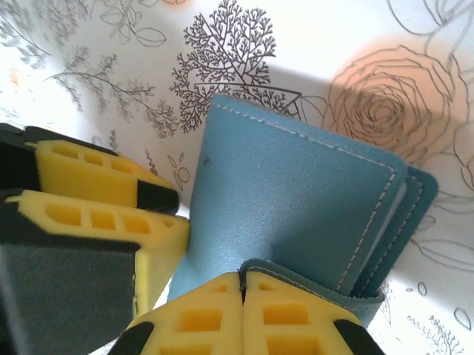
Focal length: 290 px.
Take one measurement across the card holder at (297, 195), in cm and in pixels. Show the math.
Physical size ≈ 7.7 cm
Opposite edges: (192, 196), (406, 242)
Size in pixels = √((406 - 192)² + (242 - 196)²) = 219 px
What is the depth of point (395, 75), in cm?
8.9
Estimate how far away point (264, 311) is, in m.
0.068
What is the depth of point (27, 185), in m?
0.113
